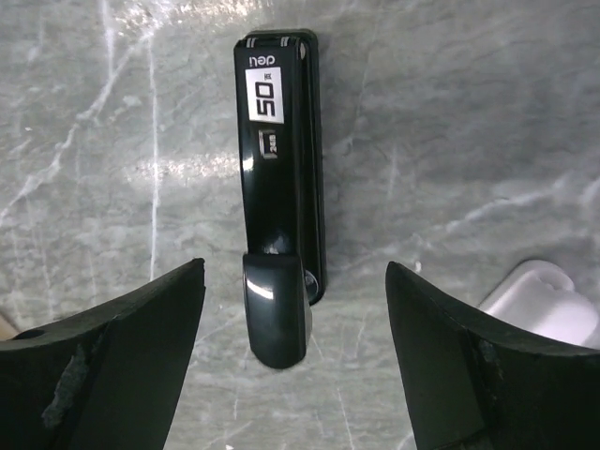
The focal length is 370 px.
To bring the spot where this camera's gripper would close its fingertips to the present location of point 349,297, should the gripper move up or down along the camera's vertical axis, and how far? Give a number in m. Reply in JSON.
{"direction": "down", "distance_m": 0.028}

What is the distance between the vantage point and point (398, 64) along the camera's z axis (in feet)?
0.518

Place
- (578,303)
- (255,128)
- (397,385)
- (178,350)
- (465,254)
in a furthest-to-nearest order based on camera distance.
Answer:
(397,385) → (465,254) → (578,303) → (255,128) → (178,350)

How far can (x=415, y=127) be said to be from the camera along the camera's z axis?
171 mm

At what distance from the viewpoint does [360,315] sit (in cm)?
23.5

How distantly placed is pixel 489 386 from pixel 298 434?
299 mm

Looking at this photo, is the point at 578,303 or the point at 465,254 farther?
the point at 465,254

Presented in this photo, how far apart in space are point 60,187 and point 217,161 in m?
0.100

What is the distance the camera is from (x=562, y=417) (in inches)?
1.96

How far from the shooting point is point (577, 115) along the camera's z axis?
0.522 feet

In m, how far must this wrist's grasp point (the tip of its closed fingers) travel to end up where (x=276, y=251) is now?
0.012

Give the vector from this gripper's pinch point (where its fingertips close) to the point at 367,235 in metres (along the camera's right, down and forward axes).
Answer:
(0.039, -0.012, 0.055)

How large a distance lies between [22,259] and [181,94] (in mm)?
175

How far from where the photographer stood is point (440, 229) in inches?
7.73

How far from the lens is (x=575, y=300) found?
0.555ft

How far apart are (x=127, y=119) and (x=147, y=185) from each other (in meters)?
0.037

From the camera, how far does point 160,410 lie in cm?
10.5

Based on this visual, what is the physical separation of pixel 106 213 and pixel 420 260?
186 millimetres

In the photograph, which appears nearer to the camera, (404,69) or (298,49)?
(298,49)

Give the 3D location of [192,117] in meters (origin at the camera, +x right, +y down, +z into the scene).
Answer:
(-0.057, -0.052, 0.182)

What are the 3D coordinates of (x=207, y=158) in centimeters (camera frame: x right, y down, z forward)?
(-5.2, -3.4, 19.3)

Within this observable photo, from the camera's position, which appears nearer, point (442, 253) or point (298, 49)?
point (298, 49)

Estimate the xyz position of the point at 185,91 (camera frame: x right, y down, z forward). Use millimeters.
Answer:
(-58, -63, 176)

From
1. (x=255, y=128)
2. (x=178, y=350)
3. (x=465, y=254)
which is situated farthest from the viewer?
(x=465, y=254)

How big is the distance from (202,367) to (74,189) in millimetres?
159

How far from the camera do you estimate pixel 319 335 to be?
0.249 meters

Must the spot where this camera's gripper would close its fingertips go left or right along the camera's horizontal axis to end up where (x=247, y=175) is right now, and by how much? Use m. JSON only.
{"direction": "left", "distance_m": 0.018}
